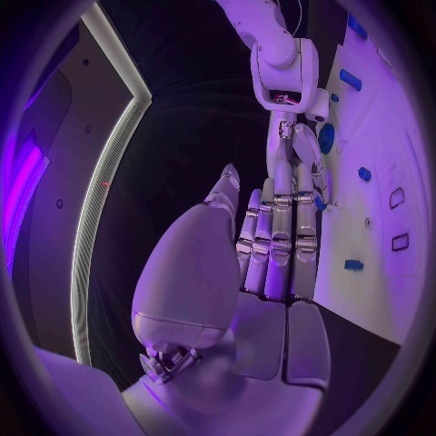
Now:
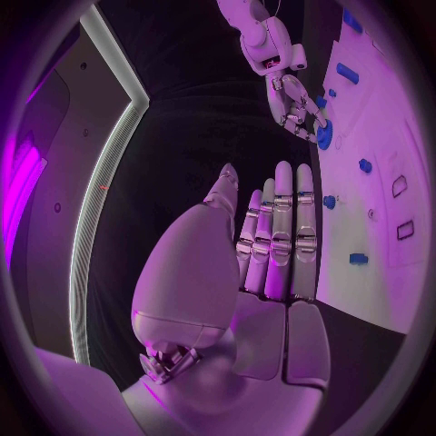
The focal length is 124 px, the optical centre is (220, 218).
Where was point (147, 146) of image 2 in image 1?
[149, 143]
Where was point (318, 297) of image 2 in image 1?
[315, 299]
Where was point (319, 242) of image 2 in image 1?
[318, 243]
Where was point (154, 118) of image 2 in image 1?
[156, 114]
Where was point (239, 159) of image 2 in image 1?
[240, 157]
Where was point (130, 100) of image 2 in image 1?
[132, 96]
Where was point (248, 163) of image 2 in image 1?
[249, 161]
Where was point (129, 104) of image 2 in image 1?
[131, 100]
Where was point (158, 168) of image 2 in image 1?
[160, 165]
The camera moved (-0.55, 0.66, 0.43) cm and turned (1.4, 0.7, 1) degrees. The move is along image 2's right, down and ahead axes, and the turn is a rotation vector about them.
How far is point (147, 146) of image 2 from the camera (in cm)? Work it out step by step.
Match in image 1: (149, 143)
Lens distortion: too large to triangulate
Depth by eye ≈ 92.9 cm
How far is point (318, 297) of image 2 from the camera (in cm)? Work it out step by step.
Match in image 1: (315, 299)
Lens distortion: too large to triangulate
Depth by eye ≈ 18.3 cm
